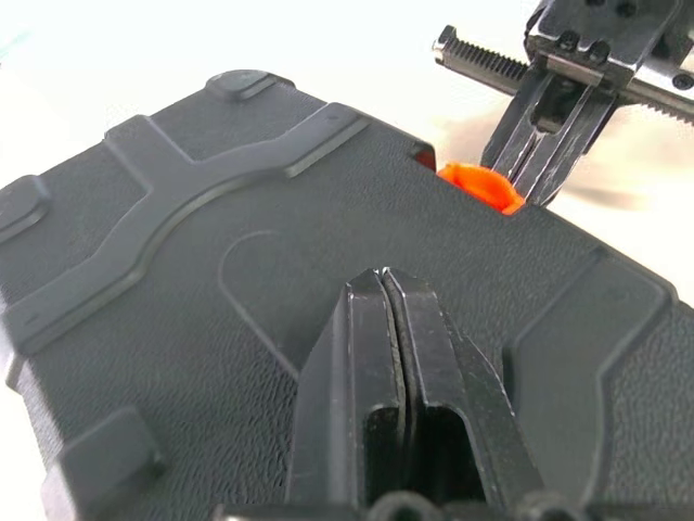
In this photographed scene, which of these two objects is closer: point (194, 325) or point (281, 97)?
point (194, 325)

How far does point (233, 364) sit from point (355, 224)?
49mm

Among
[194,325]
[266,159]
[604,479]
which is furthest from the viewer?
[266,159]

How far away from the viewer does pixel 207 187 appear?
0.126 m

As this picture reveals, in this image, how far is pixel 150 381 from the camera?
9.9 cm

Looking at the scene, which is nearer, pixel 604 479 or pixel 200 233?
pixel 604 479

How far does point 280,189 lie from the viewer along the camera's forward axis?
12.7cm

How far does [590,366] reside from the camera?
0.309 ft

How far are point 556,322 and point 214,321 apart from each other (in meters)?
0.082

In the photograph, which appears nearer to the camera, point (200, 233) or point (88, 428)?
point (88, 428)

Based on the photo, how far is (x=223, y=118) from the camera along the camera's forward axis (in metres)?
0.154

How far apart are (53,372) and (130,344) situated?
0.063 ft

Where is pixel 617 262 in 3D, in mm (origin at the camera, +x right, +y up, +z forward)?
(67, 0, 106)

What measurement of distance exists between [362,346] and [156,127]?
0.130m

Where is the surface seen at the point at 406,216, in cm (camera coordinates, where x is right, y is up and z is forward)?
(1.7, 1.3, 12.2)

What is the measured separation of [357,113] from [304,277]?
0.058 meters

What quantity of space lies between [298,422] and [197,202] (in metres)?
0.089

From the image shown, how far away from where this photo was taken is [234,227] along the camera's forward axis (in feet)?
0.403

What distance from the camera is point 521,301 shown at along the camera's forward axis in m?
0.103

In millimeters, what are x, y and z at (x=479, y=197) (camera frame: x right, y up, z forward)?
(39, 19, 125)

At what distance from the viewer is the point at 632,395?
0.301ft

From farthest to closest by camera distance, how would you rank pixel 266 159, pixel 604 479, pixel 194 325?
pixel 266 159 > pixel 194 325 > pixel 604 479

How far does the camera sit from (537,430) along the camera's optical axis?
89mm
